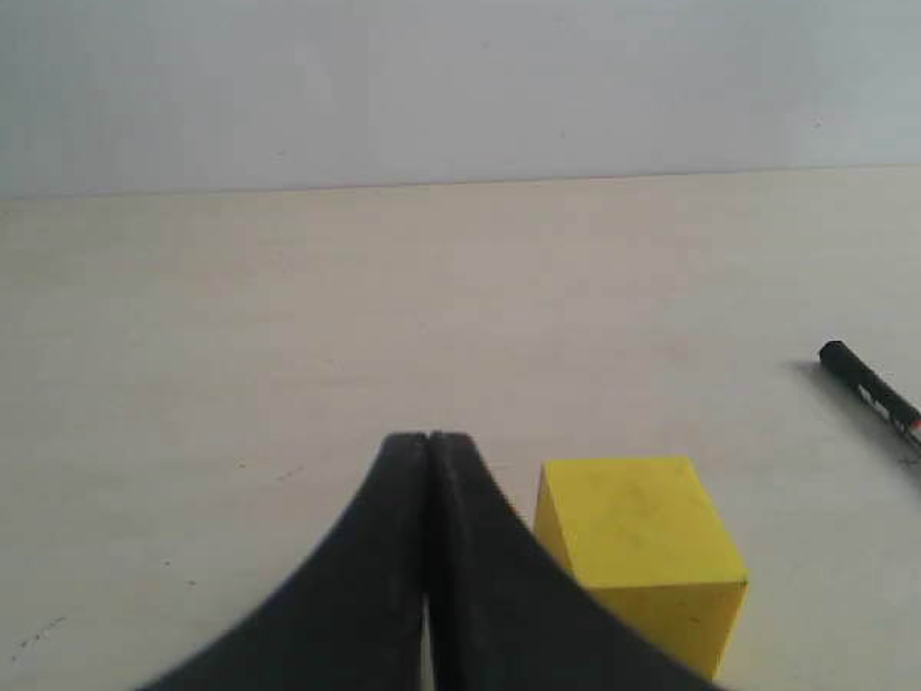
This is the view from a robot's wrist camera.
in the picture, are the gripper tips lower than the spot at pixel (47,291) Yep.
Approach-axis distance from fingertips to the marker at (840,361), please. 293mm.
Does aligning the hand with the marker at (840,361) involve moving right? Yep.
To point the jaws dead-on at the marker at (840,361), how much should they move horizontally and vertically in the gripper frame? 234mm right / 120mm down.
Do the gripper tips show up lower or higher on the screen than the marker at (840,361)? Lower.
